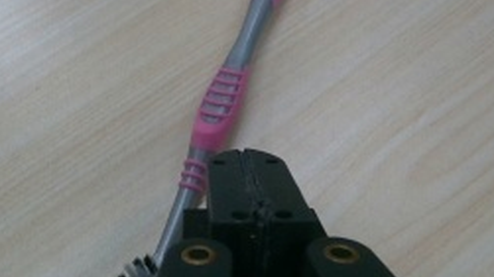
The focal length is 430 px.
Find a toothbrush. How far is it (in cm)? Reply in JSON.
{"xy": [219, 110], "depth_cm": 15.0}
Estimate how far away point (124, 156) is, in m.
0.154
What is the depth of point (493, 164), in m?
0.136
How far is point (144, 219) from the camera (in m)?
0.142
